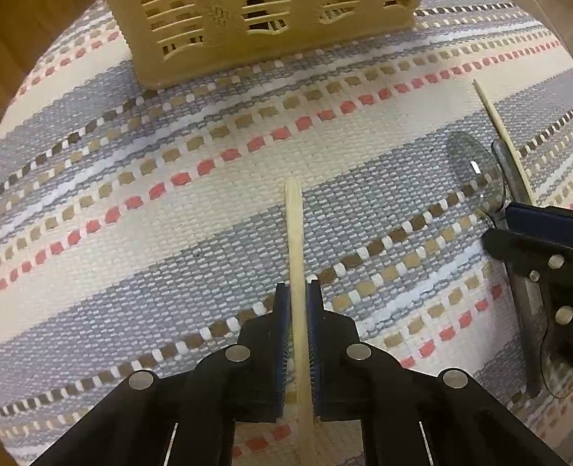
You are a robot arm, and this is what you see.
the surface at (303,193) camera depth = 14.0 cm.
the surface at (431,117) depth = 15.4 cm.
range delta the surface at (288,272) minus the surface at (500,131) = -2.1 cm.
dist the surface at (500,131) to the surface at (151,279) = 21.4 cm.
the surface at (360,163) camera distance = 14.5 cm.
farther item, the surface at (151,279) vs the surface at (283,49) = The surface at (283,49).
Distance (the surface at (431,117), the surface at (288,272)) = 11.7 cm.
